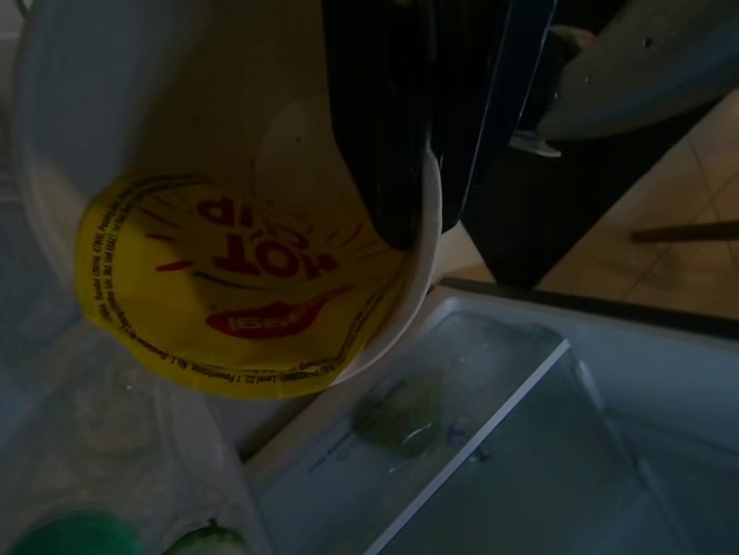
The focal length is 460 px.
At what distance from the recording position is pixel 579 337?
49.1 centimetres

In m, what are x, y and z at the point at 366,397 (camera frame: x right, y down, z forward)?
(-0.002, 0.151, 0.630)

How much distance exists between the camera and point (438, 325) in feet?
2.198

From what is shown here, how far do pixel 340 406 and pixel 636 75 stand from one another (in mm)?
493

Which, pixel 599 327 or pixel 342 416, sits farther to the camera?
pixel 342 416

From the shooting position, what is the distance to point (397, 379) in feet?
2.105

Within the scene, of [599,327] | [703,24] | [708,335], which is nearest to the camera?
[703,24]

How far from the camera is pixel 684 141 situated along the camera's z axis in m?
0.978

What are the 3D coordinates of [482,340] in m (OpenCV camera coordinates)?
(0.163, 0.076, 0.653)

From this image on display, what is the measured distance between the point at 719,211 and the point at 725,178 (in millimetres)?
74

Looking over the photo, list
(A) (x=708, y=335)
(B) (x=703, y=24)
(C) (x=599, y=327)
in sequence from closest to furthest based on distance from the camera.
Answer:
(B) (x=703, y=24)
(A) (x=708, y=335)
(C) (x=599, y=327)

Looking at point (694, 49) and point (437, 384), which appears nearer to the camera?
point (694, 49)

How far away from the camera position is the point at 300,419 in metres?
0.646

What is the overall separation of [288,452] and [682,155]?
1.008 metres

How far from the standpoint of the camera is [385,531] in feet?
1.406

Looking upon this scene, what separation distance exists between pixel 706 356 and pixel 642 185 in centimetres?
68.9

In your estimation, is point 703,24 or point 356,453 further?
point 356,453

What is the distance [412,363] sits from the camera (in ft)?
2.130

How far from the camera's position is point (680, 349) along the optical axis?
392 mm

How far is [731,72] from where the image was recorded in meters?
0.276

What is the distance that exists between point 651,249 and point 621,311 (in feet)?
2.147

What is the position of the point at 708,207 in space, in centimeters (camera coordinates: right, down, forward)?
(78.1, -18.3, 103.6)

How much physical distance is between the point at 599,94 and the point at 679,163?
2.679 feet
